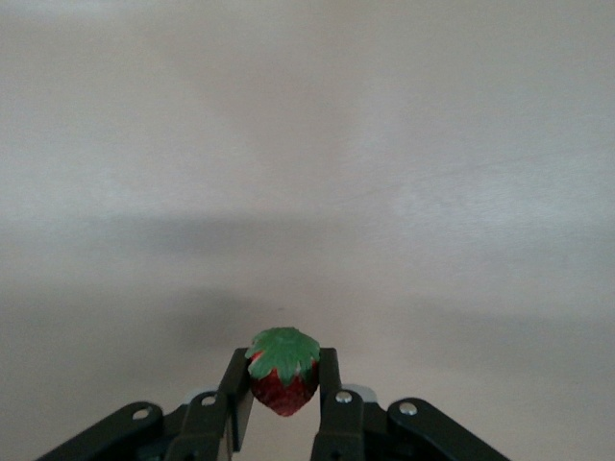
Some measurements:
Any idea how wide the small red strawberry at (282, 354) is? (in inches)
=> Approx. 1.0in
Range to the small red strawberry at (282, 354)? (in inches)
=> Approx. 5.5in
